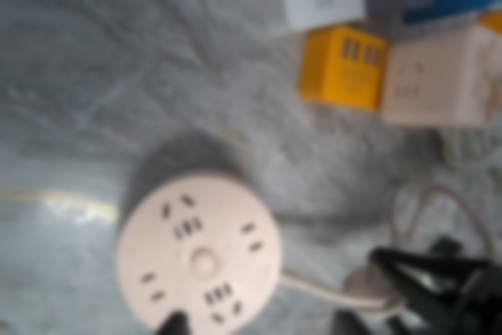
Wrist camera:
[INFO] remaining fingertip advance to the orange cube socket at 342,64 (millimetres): 142
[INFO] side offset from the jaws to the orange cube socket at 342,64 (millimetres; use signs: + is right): +56
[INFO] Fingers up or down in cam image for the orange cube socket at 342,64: up
